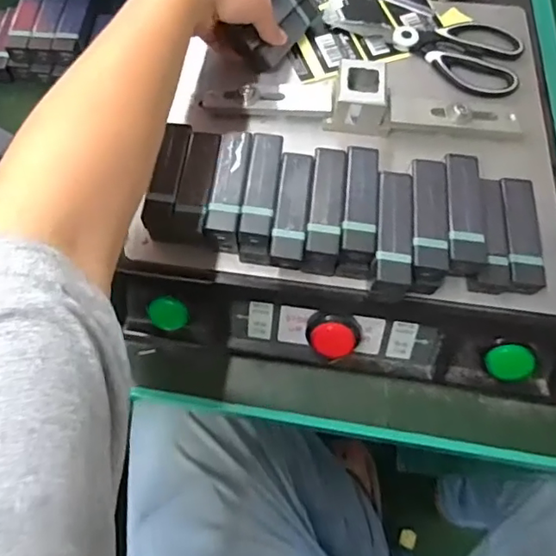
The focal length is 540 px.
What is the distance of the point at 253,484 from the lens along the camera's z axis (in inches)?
23.51

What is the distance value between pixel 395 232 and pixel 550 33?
0.445 metres

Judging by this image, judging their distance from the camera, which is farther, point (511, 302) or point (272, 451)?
point (272, 451)

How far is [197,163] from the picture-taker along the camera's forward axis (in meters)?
0.428

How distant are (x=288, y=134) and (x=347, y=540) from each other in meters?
0.558

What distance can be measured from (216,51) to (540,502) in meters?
0.593

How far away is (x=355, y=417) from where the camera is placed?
50.8cm

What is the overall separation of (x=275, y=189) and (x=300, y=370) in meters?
0.174

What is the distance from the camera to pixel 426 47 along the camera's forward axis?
521 mm

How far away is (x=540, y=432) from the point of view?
0.510m

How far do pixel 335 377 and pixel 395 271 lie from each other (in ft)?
0.461

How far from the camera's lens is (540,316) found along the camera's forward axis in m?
0.455

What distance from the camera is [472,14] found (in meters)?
0.543

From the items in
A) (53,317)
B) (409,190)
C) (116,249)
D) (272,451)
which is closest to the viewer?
(53,317)

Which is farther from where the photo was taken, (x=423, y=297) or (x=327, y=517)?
(x=327, y=517)

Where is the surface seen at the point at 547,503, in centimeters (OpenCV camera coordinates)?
(28.4, 22.8, 67.4)

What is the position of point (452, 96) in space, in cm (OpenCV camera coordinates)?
(16.7, -17.7, 50.8)

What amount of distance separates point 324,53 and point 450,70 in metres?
0.123

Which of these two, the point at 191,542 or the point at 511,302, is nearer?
the point at 511,302

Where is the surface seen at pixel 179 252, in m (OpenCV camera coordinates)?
(-0.084, -0.025, 0.457)

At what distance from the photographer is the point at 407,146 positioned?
0.499m

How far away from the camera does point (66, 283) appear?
24.5 centimetres

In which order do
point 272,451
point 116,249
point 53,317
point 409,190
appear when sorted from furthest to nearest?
point 272,451, point 409,190, point 116,249, point 53,317
